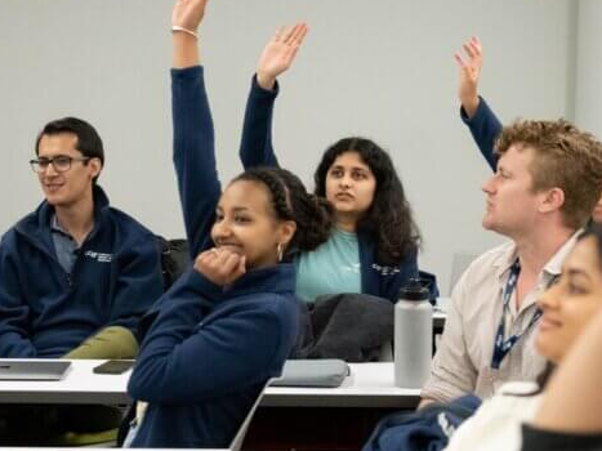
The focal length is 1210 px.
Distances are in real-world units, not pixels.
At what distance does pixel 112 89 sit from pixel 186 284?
13.7 ft

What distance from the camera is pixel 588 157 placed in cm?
269

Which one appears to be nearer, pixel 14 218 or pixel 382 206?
pixel 382 206

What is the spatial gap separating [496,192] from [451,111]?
389cm

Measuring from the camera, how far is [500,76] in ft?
21.6

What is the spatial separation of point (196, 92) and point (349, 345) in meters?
0.87

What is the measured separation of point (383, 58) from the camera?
6.55 meters

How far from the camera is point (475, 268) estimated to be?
2.73 metres

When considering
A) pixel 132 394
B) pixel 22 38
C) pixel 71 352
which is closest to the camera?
pixel 132 394

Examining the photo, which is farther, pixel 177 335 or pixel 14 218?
pixel 14 218

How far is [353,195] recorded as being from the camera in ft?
13.6

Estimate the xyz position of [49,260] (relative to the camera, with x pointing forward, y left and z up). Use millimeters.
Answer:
(3775, 772, -109)

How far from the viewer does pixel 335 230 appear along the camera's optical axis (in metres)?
4.07

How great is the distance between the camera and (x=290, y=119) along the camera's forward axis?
6587mm

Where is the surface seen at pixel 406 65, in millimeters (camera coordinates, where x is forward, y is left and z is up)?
(6545, -571, 868)

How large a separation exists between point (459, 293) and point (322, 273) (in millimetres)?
1247

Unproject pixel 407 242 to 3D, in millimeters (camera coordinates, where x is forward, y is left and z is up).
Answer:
(4011, -354, -58)

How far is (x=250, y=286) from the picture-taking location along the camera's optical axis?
2.49 m

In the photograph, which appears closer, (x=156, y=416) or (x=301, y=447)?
(x=156, y=416)

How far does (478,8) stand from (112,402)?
13.7 ft

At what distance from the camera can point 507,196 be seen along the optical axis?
270 cm

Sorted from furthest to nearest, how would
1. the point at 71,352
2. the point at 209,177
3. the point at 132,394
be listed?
the point at 71,352
the point at 209,177
the point at 132,394

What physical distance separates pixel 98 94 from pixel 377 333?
11.5 ft
